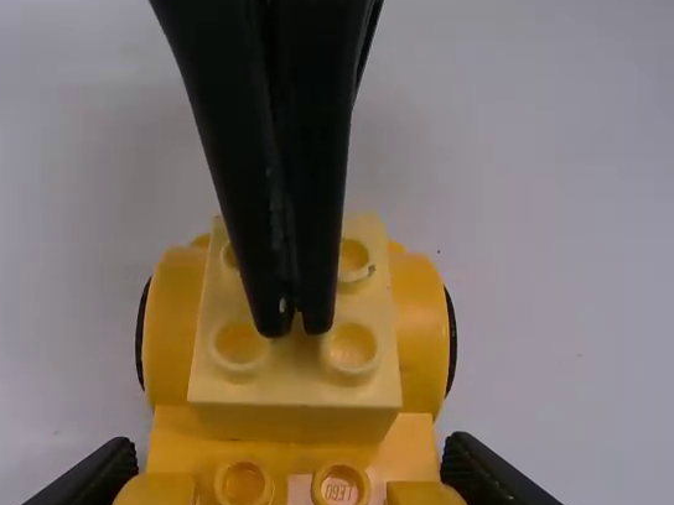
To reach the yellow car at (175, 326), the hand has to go left.
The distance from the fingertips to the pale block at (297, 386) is 3 centimetres.
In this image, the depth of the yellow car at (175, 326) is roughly 9 centimetres.
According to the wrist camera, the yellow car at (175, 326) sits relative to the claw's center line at 3 centimetres up.
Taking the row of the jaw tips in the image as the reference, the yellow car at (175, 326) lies above it.
